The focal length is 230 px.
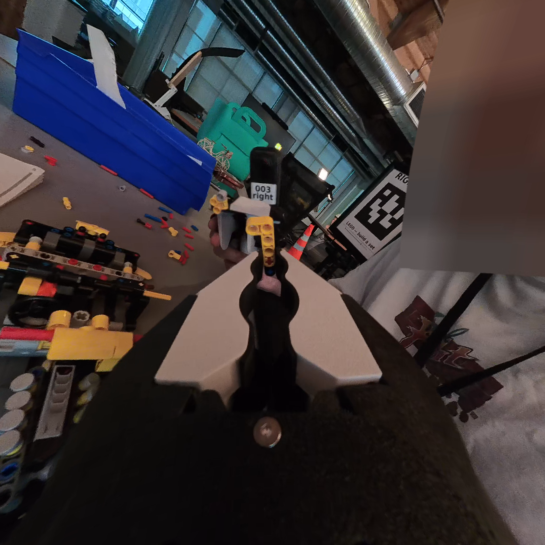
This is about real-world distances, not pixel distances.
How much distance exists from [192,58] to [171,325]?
1.52 m

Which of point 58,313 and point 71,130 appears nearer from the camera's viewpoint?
point 58,313

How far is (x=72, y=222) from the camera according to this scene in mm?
247

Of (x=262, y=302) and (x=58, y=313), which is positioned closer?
(x=58, y=313)

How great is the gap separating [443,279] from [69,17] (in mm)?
5792

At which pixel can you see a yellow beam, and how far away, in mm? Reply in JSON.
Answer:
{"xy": [264, 236], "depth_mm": 130}

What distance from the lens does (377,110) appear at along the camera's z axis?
4.62 meters

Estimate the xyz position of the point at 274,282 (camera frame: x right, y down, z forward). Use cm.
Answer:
(0.3, 1.6, 36.3)

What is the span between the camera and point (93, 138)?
35.9 cm

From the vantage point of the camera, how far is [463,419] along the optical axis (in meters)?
0.22

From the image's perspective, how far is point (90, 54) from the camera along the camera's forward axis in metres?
4.24

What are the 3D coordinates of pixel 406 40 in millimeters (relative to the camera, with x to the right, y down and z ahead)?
(1687, -2916, 2876)

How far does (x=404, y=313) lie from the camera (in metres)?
0.34

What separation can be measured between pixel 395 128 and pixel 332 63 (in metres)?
1.77

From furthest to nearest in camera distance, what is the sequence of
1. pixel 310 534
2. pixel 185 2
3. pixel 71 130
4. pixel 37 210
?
pixel 185 2
pixel 71 130
pixel 37 210
pixel 310 534

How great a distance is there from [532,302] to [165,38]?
7442 millimetres

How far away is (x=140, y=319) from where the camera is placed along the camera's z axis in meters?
0.21

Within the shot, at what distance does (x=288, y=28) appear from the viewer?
13.492 ft
